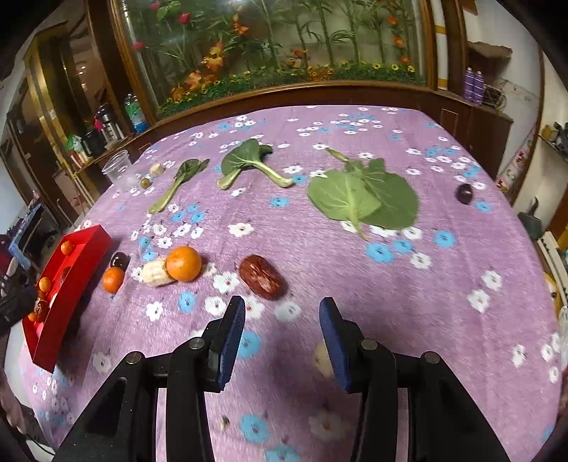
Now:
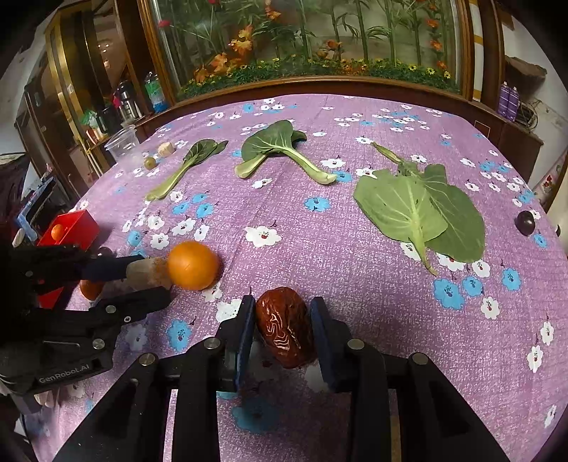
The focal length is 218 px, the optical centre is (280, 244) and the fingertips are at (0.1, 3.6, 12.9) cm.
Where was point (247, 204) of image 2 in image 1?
[228, 209]
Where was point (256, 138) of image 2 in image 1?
[232, 155]
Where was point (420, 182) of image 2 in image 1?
[360, 174]
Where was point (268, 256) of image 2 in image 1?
[245, 241]
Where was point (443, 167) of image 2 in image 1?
[382, 160]
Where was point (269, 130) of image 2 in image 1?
[241, 147]
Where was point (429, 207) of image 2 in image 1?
[364, 193]
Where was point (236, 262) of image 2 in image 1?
[224, 249]
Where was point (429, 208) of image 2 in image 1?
[363, 193]
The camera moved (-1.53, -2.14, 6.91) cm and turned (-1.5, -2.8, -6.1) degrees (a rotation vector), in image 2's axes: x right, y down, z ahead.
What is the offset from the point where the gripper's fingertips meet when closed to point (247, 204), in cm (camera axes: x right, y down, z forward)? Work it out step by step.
Same point in image 1: (228, 209)
Lens distortion: small
Without the rotation = (228, 209) rotated by (1.5, 2.8, 6.1) degrees = (243, 199)
Disparity in y = 199 - 204 = -5 px, too small to triangulate
Estimated depth: about 20.0 cm
Right of the camera = (x - centre x) * depth / focal length = (247 - 280) * 20.0 / 218 = -3.0 cm
Down from the camera = (y - centre y) * depth / focal length = (204 - 244) * 20.0 / 218 = -3.7 cm
Offset = (right, down, depth) - fingertips = (-3.0, -3.7, 20.0) - (0.1, 3.6, 12.9) = (-3.1, -7.3, 7.1) cm
Would the fingertips close on that exact spot? no
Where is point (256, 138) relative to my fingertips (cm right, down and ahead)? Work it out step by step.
Same point in image 1: (232, 155)
Lens distortion: small
Without the rotation = (232, 155) rotated by (1.5, 2.8, 6.1) degrees = (253, 145)
Disparity in y = 145 - 138 = 7 px, too small to triangulate
Estimated depth: about 28.0 cm
Right of the camera: about -3.4 cm
Down from the camera: about -15.0 cm
Offset = (right, down, depth) - fingertips = (-3.4, -15.0, 28.0) - (0.1, 3.6, 12.9) = (-3.5, -18.6, 15.1) cm
Would the fingertips close on that exact spot? no
